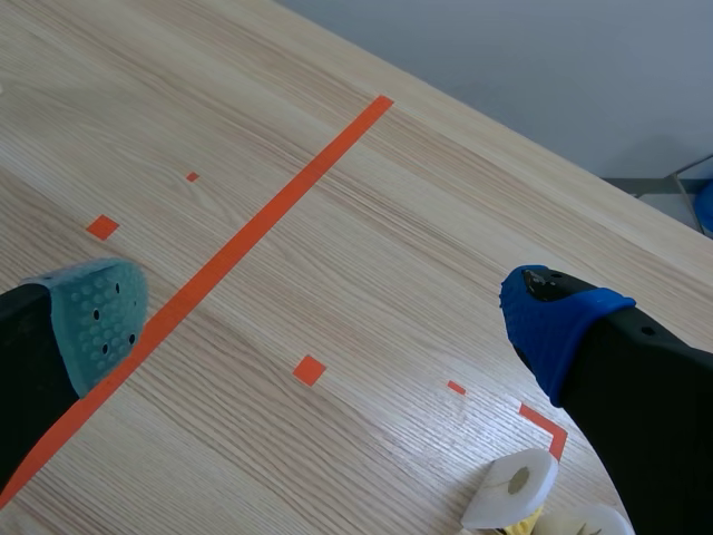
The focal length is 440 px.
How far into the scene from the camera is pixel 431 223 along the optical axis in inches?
17.22

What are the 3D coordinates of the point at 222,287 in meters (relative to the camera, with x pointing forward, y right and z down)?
(0.362, -0.117, 0.018)

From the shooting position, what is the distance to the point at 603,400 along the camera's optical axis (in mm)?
82

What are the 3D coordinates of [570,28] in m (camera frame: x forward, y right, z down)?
(0.992, 0.479, -0.548)

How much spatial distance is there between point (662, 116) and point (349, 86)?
47.01 inches

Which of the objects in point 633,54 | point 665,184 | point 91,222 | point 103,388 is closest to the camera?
point 103,388

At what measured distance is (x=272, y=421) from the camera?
0.316 m

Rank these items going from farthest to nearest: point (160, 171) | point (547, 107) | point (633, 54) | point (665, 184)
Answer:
point (665, 184) → point (547, 107) → point (633, 54) → point (160, 171)

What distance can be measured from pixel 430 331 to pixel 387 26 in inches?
32.03

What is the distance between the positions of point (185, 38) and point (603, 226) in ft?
1.726

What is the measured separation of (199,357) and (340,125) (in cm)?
28.9

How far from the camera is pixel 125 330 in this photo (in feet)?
0.338

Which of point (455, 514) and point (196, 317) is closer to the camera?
point (455, 514)

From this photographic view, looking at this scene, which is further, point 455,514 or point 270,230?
point 270,230

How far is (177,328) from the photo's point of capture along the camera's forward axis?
1.108 ft

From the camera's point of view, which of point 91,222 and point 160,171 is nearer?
point 91,222

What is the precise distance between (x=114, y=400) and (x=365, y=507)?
192mm

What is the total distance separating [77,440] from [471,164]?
0.439 meters

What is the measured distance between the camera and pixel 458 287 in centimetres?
40.5

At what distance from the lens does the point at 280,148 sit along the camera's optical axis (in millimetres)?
449

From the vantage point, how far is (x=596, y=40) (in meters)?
1.026

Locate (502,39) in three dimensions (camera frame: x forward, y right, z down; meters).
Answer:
(1.002, 0.324, -0.525)

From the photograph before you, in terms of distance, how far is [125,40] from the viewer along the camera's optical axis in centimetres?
48.8
